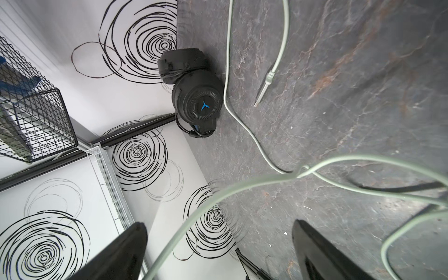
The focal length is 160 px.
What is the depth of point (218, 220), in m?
0.803
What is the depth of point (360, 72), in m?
0.127
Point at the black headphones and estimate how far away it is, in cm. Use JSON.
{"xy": [198, 89], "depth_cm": 27.0}
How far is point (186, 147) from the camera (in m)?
0.869
